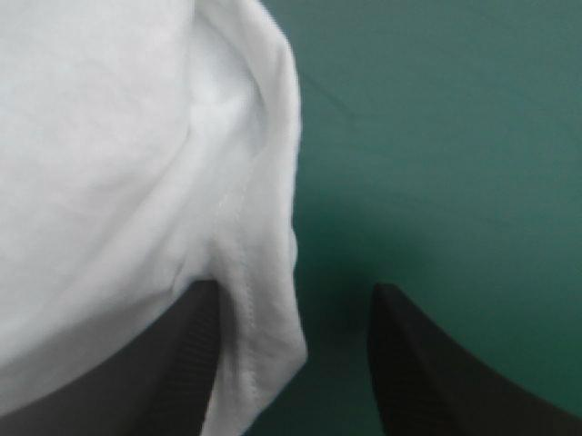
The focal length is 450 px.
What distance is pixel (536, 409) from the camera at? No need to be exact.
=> 0.07 m
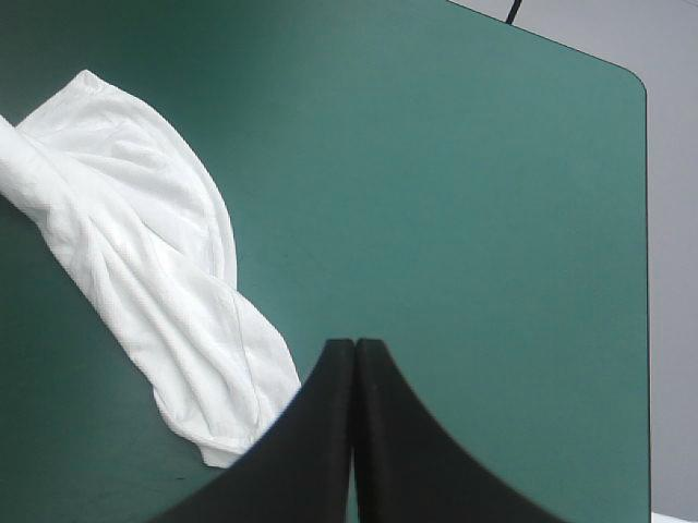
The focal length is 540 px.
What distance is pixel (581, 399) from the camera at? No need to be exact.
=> 0.46 m
